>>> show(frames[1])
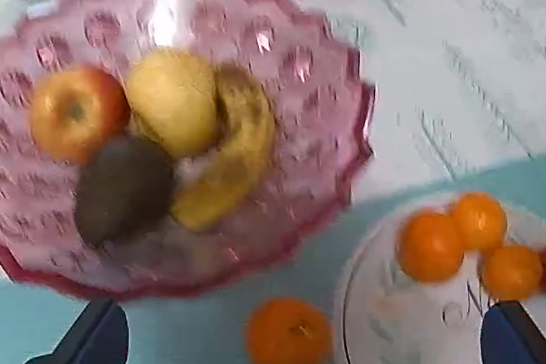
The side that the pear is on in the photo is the left.
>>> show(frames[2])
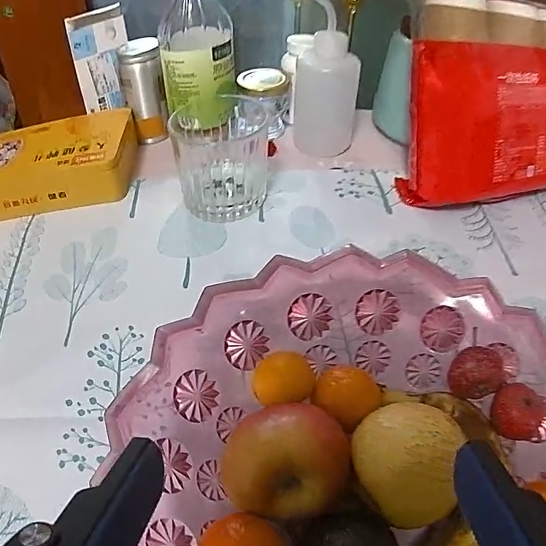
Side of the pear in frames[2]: right.
